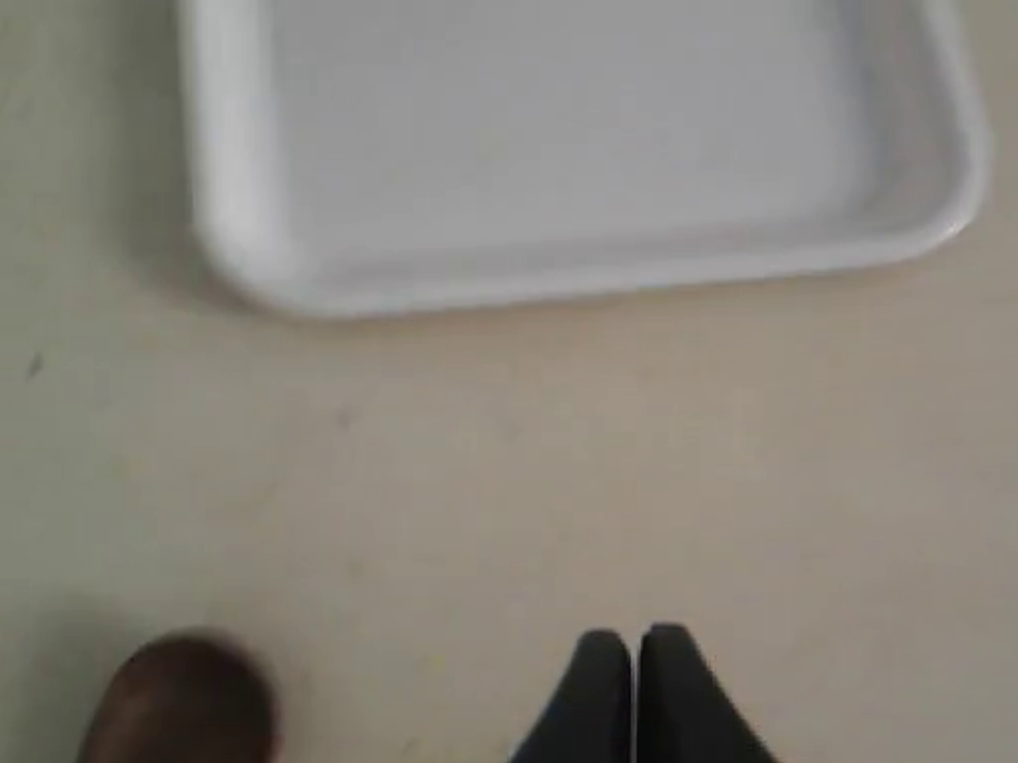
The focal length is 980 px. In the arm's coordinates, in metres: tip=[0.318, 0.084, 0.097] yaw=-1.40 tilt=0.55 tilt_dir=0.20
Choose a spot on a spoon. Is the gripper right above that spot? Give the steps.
Spoon: pixel (178, 748)
Where the gripper would land: (628, 667)
Error right in the image ≈ -0.092 m
Error up in the image ≈ -0.017 m
Image right, in the arm's axes = (cos(yaw), sin(yaw)) = (cos(-1.40), sin(-1.40)) = (0.170, -0.985)
Image up, in the arm's axes = (-sin(yaw), cos(yaw)) = (0.985, 0.170)
Move = error right × image right + error up × image up = -0.092 × (0.170, -0.985) + (-0.017) × (0.985, 0.170) = (-0.032, 0.088) m
Goal = tip + move = (0.318, 0.084) + (-0.032, 0.088) = (0.286, 0.172) m
Length of the move = √((-0.032)² + 0.088²) = 0.094 m
Lined up (within 0.02 m)? 0.094 ≥ 0.02, so no
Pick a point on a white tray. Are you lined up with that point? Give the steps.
White tray: pixel (404, 154)
Where the gripper would land: (628, 667)
Error right in the image ≈ -0.059 m
Error up in the image ≈ 0.128 m
Image right, in the arm's axes = (cos(yaw), sin(yaw)) = (cos(-1.40), sin(-1.40)) = (0.170, -0.985)
Image up, in the arm's axes = (-sin(yaw), cos(yaw)) = (0.985, 0.170)
Move = error right × image right + error up × image up = -0.059 × (0.170, -0.985) + 0.128 × (0.985, 0.170) = (0.116, 0.080) m
Goal = tip + move = (0.318, 0.084) + (0.116, 0.080) = (0.434, 0.164) m
Length of the move = √(0.116² + 0.080²) = 0.141 m
Lined up (within 0.02 m)? 0.141 ≥ 0.02, so no
